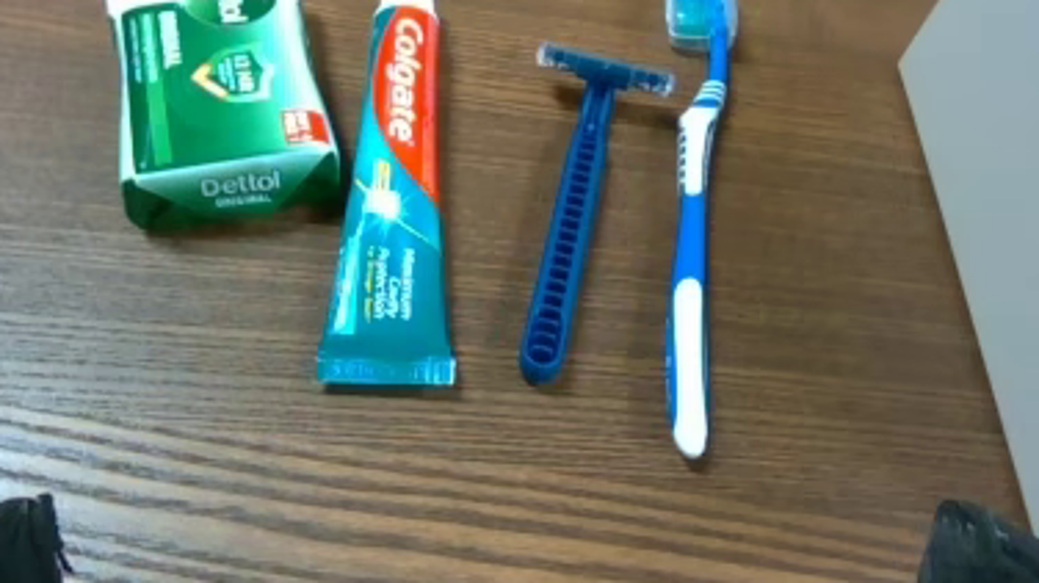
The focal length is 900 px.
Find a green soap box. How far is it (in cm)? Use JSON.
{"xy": [211, 98], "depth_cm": 24.1}
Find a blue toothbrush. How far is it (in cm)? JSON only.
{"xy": [697, 200], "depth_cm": 26.5}
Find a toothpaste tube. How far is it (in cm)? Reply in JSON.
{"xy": [391, 180], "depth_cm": 24.7}
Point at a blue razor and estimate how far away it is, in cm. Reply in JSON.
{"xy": [573, 211], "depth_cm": 26.0}
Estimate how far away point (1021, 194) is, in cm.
25.4
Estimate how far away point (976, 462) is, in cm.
23.4
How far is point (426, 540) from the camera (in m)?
0.21
